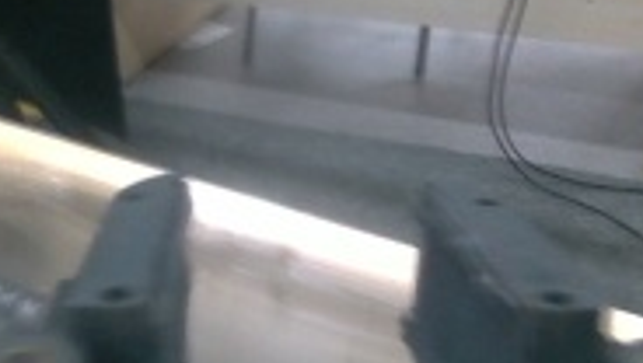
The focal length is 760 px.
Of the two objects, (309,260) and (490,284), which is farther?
(309,260)

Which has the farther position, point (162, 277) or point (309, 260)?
point (309, 260)

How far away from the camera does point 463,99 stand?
5.400ft

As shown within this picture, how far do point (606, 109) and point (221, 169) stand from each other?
30.25 inches

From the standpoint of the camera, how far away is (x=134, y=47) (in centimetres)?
185.2

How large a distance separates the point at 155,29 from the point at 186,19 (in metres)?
0.120

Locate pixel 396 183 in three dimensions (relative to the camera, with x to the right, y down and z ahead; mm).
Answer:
(135, 4, 1443)

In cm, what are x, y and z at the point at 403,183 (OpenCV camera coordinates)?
(14.8, 0.4, 144.2)

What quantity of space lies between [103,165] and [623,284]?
3.380 feet

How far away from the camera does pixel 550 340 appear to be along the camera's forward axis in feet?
0.232

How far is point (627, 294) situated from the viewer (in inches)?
46.68

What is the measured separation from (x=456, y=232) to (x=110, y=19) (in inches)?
48.51

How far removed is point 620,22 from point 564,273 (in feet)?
4.155

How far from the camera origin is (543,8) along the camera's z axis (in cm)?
126.3

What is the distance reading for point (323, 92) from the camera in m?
1.727

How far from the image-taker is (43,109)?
138.8cm

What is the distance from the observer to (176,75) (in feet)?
6.075

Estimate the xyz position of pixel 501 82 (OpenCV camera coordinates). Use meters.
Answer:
(0.378, -0.213, 1.684)

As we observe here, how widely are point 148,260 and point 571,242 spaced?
127.1 centimetres

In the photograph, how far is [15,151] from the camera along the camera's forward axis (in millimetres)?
363
